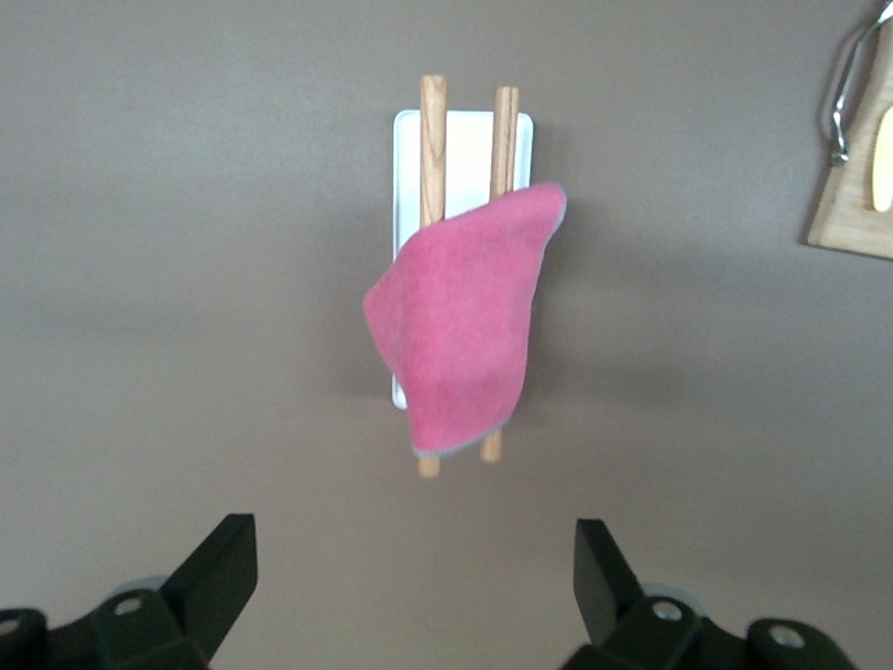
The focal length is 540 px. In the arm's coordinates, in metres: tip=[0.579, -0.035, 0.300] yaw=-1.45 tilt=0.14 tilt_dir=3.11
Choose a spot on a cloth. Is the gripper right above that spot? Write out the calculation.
Cloth: at (448, 313)
Going straight down, the gripper lands at: (439, 381)
Gap right in the picture ≈ 0.006 m
Gap up in the picture ≈ 0.042 m
Picture right, in the arm's axes = (cos(yaw), sin(yaw)) = (cos(-1.45), sin(-1.45)) = (0.121, -0.993)
Picture up, in the arm's axes = (-sin(yaw), cos(yaw)) = (0.993, 0.121)
Move = gap right * picture right + gap up * picture up = 0.006 * (0.121, -0.993) + 0.042 * (0.993, 0.121) = (0.042, -0.001) m
Goal = tip + move = (0.579, -0.035) + (0.042, -0.001) = (0.621, -0.036) m
Length of the move = sqrt(0.042^2 + (-0.001)^2) = 0.042 m
Lined up (within 0.02 m)? 0.042 >= 0.02, so no
